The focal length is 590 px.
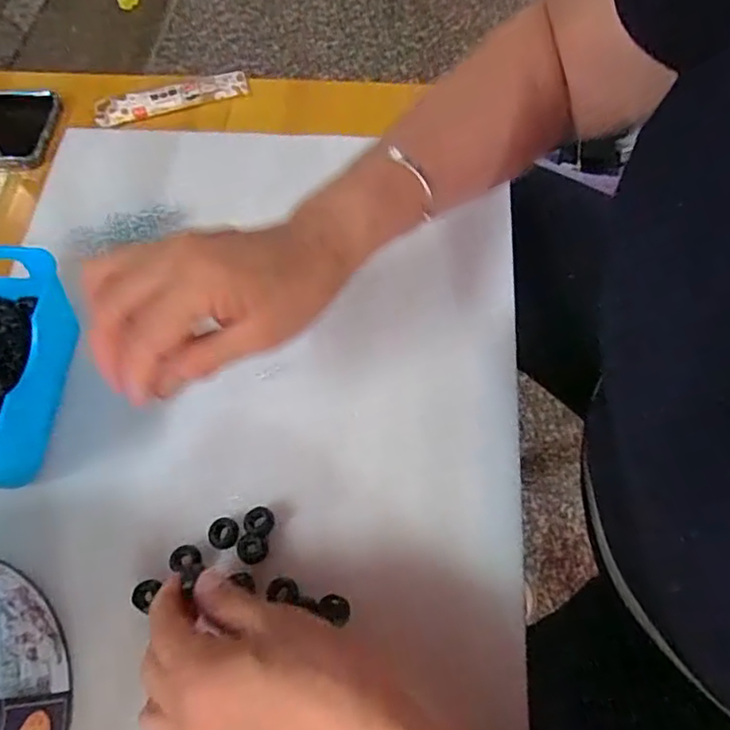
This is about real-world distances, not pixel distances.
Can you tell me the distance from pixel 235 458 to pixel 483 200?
0.769 ft

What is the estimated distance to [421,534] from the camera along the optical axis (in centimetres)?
36.4

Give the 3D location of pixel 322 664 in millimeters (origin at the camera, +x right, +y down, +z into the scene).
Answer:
(-19, 131, 259)

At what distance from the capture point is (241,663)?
0.255m

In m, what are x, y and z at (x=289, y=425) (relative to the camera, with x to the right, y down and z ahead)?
(-0.049, 0.039, 0.382)

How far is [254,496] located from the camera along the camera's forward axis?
36.5 centimetres

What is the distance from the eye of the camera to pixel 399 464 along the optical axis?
1.246 ft

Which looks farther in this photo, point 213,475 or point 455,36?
point 455,36

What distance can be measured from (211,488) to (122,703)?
123 millimetres

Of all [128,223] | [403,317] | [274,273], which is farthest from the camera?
[128,223]

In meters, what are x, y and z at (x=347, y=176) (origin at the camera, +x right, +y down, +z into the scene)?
(-0.010, -0.107, 0.336)

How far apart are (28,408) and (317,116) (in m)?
0.352

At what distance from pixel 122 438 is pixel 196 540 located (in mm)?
86

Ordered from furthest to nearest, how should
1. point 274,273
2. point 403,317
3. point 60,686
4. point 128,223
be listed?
point 128,223
point 403,317
point 60,686
point 274,273

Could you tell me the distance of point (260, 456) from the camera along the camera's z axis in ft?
1.229

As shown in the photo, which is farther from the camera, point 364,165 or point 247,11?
point 247,11

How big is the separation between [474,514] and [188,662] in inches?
7.33

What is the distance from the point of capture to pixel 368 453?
1.249ft

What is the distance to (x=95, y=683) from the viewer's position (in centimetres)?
33.0

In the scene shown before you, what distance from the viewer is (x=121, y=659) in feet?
1.098

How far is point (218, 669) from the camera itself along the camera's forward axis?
25.3 centimetres

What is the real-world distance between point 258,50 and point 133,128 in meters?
0.877

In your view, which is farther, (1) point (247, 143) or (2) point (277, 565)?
(1) point (247, 143)
